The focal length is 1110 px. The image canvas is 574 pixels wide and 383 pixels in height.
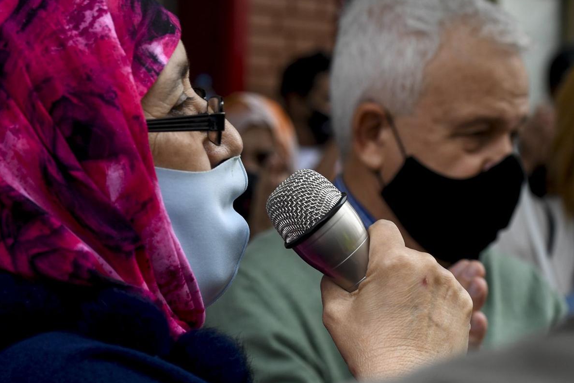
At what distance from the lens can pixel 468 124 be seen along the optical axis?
3.09 m

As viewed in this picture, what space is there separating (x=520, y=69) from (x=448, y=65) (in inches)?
9.2

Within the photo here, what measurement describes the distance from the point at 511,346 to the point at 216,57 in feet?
22.0

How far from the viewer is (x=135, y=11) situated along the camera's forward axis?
1811 mm

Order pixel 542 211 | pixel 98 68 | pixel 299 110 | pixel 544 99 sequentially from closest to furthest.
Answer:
1. pixel 98 68
2. pixel 542 211
3. pixel 299 110
4. pixel 544 99

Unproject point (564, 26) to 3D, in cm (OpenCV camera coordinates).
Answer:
(229, -136, 929)

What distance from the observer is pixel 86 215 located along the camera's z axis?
162cm

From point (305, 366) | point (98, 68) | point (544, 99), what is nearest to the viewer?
point (98, 68)

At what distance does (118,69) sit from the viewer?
167 centimetres

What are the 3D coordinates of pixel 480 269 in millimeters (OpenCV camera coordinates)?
(477, 193, 2770)

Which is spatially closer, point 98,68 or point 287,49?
point 98,68

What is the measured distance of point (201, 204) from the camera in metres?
1.86

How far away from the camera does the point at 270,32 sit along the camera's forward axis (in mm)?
7323

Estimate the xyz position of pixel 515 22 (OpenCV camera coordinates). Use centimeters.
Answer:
(66, -49, 325)

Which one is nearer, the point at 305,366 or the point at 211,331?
the point at 211,331

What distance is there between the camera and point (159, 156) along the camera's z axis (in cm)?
186

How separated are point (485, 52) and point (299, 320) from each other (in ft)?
3.07

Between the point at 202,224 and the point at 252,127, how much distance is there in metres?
3.77

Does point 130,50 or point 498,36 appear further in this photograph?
point 498,36

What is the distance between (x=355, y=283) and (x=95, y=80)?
571mm

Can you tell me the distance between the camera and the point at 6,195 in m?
1.56

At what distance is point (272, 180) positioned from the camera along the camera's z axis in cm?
485

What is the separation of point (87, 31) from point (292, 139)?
4.35 metres
